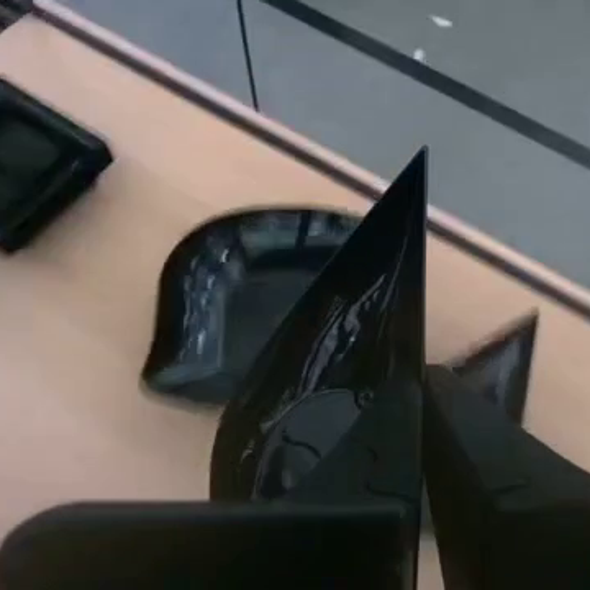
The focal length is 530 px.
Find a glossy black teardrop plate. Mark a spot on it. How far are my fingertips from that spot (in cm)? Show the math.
Where the fingertips would meet: pixel (422, 387), depth ≈ 10.9 cm
Glossy black teardrop plate: pixel (245, 264), depth ≈ 21.0 cm
Ahead = object depth - fingertip depth = 21.0 - 10.9 = 10.1 cm
Right of the fingertips ≈ -6.0 cm
Down from the fingertips ≈ -3.2 cm
Total distance = sqrt(ahead^2 + right^2 + down^2) = sqrt(10.1^2 + (-6.0)^2 + (-3.2)^2) = 12.2 cm
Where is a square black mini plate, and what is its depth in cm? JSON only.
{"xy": [0, 163], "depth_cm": 22.1}
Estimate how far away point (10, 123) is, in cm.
22.9
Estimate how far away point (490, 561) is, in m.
0.062
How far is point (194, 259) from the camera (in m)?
0.210
